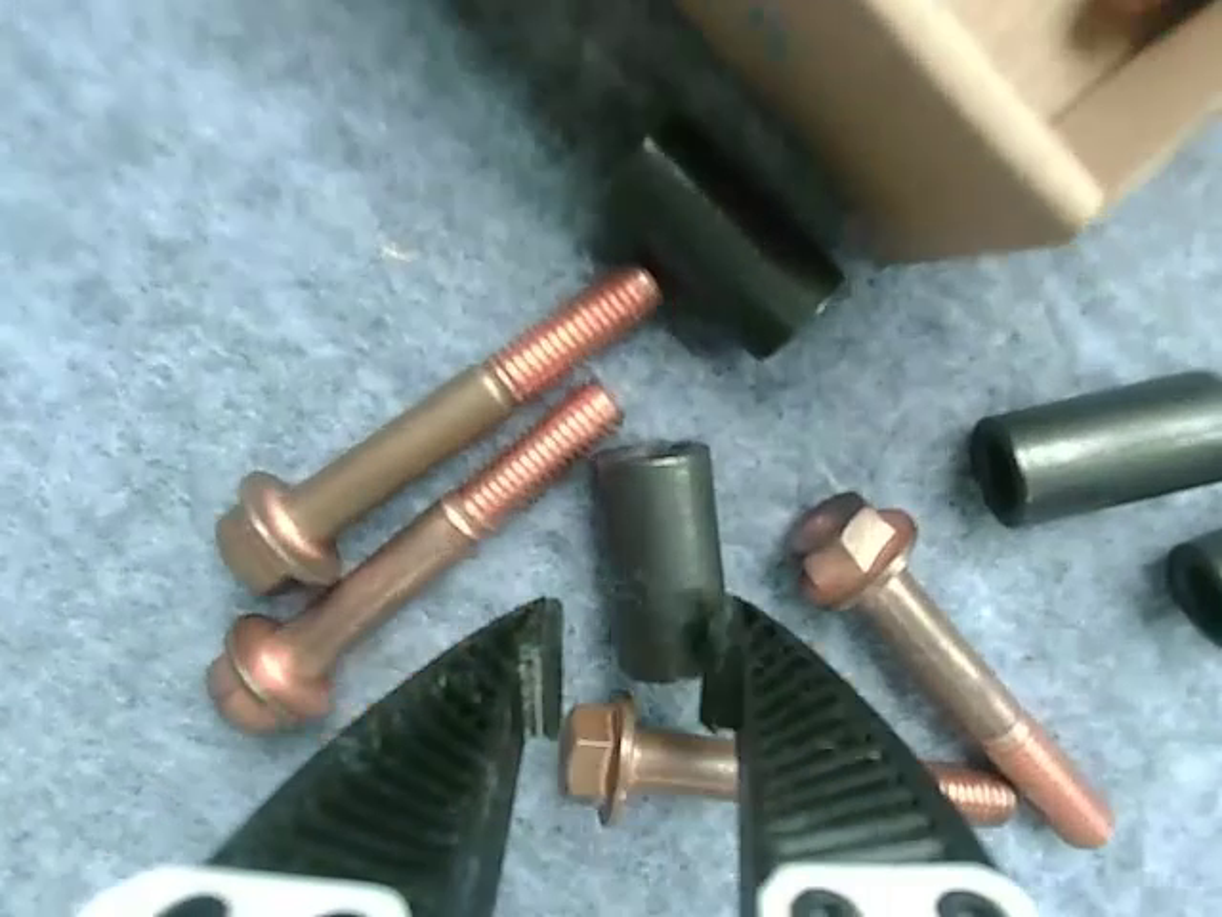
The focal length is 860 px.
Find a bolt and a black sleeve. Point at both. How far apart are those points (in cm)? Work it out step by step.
Bolt: at (659, 759), depth ~ 13.4 cm
Black sleeve: at (659, 556), depth ~ 12.5 cm
Offset across the image ~ 3.3 cm
Depth offset = 13.4 - 12.5 = 0.9 cm
Total distance = sqrt(offset across the image**2 + depth offset**2) = sqrt(3.3**2 + 0.9**2) = 3.4 cm
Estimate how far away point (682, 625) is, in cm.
12.6
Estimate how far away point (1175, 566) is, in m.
0.139
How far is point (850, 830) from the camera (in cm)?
8.2
